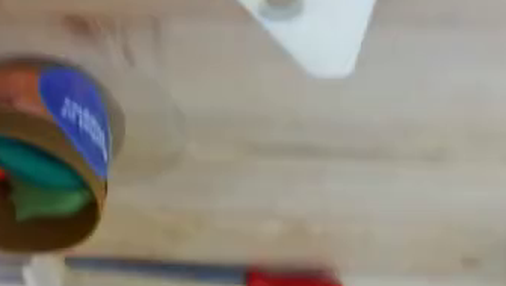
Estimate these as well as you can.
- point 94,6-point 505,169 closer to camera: Point 94,6
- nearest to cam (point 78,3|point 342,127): Point 78,3
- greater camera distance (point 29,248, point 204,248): Point 204,248
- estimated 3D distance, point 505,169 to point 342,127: 153 millimeters
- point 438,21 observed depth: 393 millimeters
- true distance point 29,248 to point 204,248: 202 millimeters
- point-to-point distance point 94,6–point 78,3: 11 millimeters
